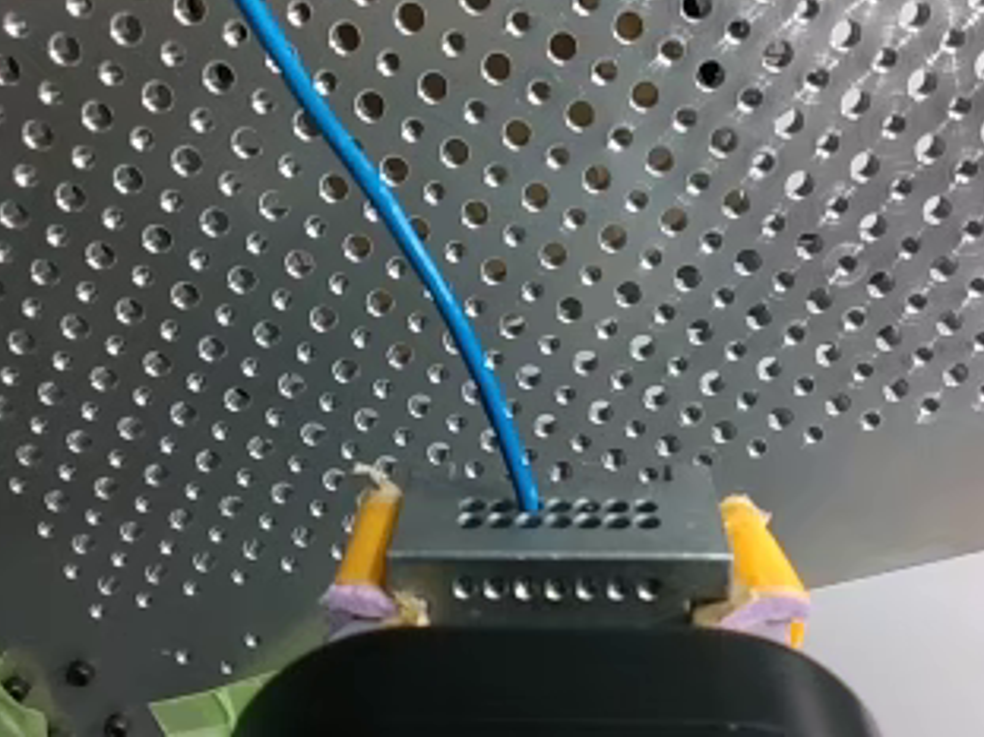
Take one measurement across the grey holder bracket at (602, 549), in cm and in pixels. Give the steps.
Actual size ≈ 4.0 cm
Edges: (389, 560), (727, 544)
Size in pixels = sqrt((727 - 389)^2 + (560 - 544)^2) = 338 px
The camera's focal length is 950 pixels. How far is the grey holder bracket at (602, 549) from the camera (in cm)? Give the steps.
Depth = focal length * actual size / size in pixels = 950 * 4.0 / 338 = 11.2 cm
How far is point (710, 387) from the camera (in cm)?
33.3
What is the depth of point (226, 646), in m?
0.381
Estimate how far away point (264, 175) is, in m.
0.297
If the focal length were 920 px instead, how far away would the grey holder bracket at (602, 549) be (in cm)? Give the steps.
Depth = focal length * actual size / size in pixels = 920 * 4.0 / 338 = 10.9 cm
